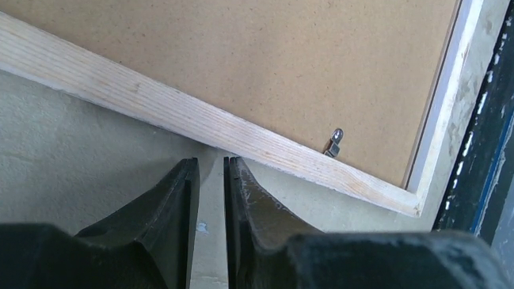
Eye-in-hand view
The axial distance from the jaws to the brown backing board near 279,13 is 68 mm.
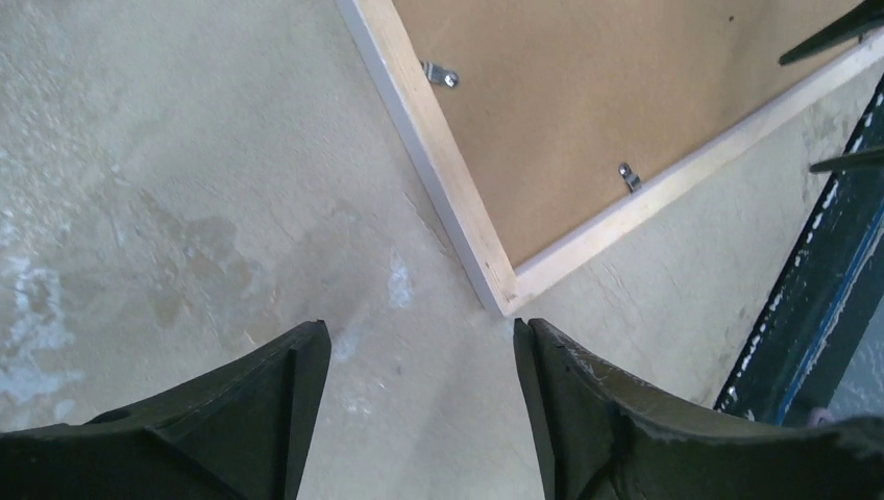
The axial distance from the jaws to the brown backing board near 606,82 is 145 mm.
